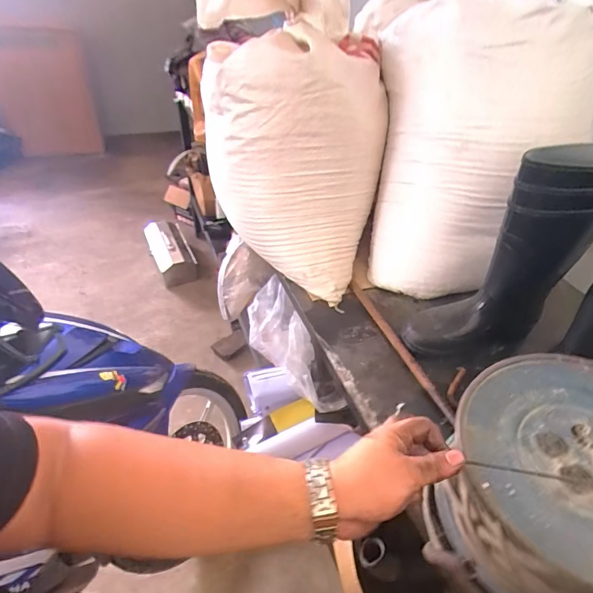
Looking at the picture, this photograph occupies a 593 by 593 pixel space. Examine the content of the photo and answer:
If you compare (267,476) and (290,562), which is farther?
(290,562)

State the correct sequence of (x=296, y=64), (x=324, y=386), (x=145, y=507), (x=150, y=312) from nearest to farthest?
(x=145, y=507) < (x=296, y=64) < (x=324, y=386) < (x=150, y=312)

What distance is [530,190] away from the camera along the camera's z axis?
577mm

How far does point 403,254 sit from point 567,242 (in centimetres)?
29.3

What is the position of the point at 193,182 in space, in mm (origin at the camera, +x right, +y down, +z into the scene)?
(-552, -613, 2192)

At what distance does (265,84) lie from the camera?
0.679 m

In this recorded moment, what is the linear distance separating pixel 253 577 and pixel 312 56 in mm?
1372

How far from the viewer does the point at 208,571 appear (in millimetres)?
1231

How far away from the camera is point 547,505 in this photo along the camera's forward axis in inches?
15.42

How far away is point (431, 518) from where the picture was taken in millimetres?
512

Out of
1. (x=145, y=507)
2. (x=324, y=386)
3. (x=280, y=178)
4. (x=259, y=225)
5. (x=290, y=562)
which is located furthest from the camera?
(x=290, y=562)

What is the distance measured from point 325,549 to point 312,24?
1369 millimetres

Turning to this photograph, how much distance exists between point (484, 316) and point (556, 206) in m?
0.214

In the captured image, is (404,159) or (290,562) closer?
(404,159)

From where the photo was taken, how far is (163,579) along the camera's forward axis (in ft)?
3.919

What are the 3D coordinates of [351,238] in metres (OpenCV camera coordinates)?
(0.116, -0.124, 0.869)

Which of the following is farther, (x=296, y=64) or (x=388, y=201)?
(x=388, y=201)

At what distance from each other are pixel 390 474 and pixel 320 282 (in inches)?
21.27

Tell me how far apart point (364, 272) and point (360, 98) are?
0.357 metres

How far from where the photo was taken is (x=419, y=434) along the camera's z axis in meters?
0.368

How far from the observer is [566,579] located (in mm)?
403

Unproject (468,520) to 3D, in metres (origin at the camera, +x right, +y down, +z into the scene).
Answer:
(0.201, 0.262, 0.478)

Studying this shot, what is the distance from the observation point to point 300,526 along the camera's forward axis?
32.5 centimetres
